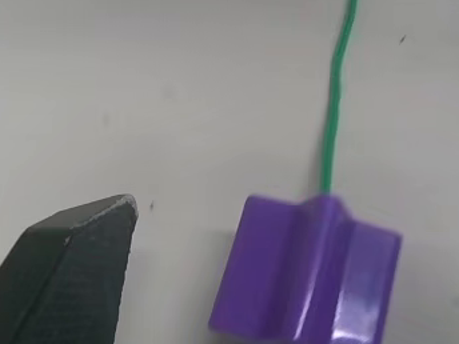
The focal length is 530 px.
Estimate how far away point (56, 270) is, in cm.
6.8
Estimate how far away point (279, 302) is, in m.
0.094
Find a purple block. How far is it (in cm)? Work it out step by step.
Position in the image: (306, 288)
Edges: (231, 251), (388, 297)
Size in pixels = sqrt((388 - 231)^2 + (297 - 251)^2) = 164 px
Actual size: about 3.0 cm
Depth = focal length * actual size / size in pixels = 530 * 3.0 / 164 = 9.7 cm
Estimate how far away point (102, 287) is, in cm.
8.2
